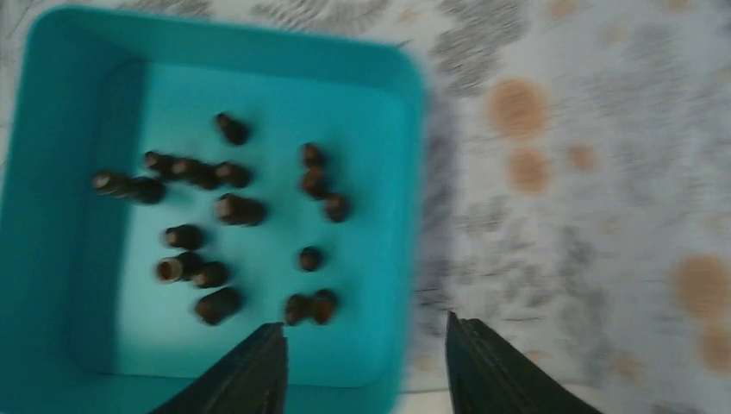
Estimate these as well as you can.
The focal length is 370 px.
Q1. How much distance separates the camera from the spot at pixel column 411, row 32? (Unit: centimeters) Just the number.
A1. 23.9

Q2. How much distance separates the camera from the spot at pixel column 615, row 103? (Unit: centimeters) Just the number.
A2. 24.7

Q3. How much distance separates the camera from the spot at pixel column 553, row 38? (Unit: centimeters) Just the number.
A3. 24.7

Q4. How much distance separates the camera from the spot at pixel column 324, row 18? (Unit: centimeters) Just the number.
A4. 23.5

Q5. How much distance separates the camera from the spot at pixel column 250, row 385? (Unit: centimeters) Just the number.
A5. 6.3

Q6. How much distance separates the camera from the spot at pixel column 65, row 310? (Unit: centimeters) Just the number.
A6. 20.5

